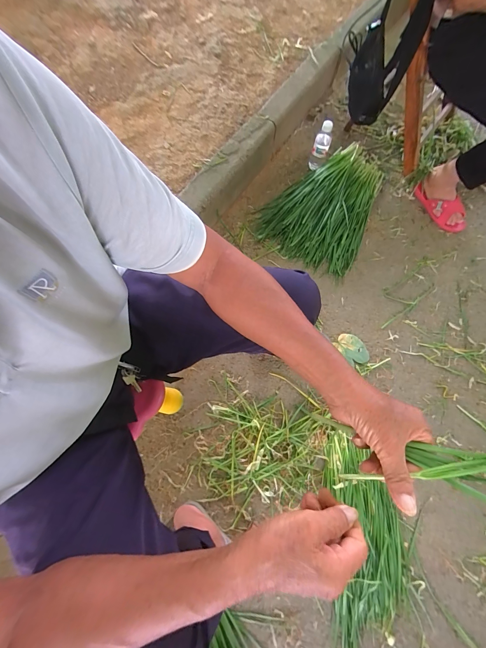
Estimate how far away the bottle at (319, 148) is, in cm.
101.1
